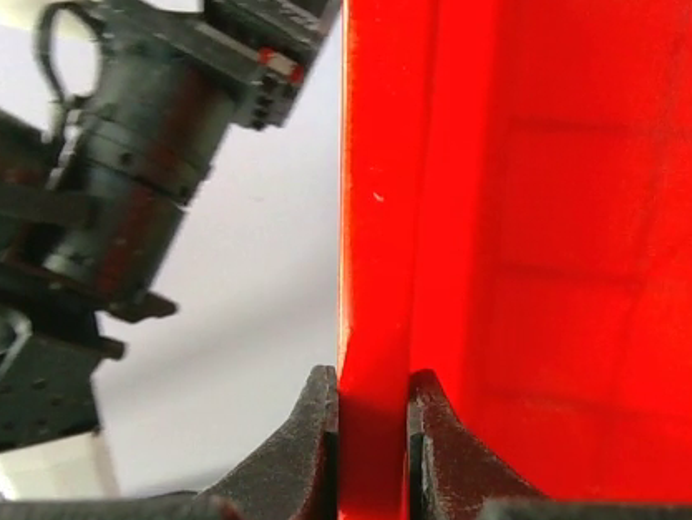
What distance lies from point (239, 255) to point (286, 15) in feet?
1.492

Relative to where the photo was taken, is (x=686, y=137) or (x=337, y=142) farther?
(x=337, y=142)

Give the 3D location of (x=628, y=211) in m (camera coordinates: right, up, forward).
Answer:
(0.076, 0.013, 0.173)

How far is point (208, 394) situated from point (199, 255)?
172 millimetres

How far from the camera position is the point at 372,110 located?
10.4 cm

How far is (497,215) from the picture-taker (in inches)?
6.92

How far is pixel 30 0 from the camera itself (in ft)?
0.959

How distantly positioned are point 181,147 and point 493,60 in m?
0.165

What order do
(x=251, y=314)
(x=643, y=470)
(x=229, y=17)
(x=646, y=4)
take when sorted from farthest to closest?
(x=251, y=314) > (x=229, y=17) > (x=643, y=470) > (x=646, y=4)

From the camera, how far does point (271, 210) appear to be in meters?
0.697

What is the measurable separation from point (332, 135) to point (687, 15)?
549mm

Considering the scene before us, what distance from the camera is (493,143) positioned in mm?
170

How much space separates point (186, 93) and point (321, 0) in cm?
6.8

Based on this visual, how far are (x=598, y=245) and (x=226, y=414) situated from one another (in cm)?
65.7

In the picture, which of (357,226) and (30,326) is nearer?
(357,226)

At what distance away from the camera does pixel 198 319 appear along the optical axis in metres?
0.710

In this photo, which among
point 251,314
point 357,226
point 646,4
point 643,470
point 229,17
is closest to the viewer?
point 357,226

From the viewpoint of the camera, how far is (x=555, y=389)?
0.187 metres

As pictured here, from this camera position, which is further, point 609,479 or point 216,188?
point 216,188

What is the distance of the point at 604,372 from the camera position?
18.4 cm

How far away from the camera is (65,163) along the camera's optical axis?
0.279 meters

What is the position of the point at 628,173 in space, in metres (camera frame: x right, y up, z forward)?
(0.075, 0.023, 0.170)

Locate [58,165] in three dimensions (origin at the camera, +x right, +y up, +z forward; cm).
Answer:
(-11.8, 3.8, 27.7)
